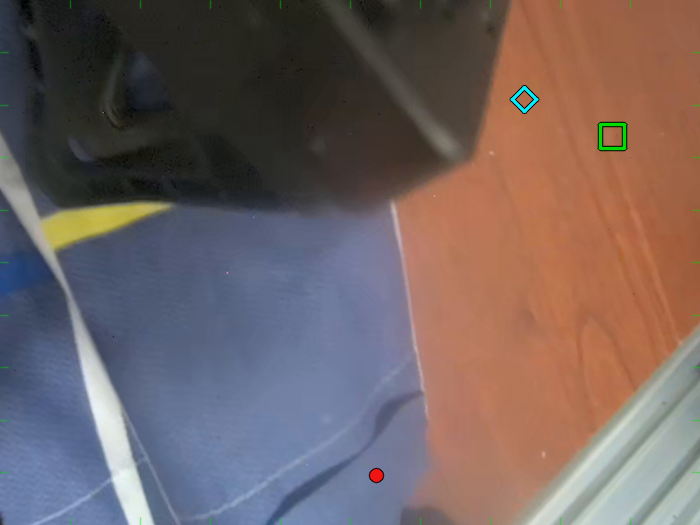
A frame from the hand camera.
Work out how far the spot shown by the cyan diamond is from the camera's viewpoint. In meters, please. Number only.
0.253
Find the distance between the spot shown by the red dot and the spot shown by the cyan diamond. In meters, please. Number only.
0.153
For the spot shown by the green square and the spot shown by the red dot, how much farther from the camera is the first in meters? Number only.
0.106
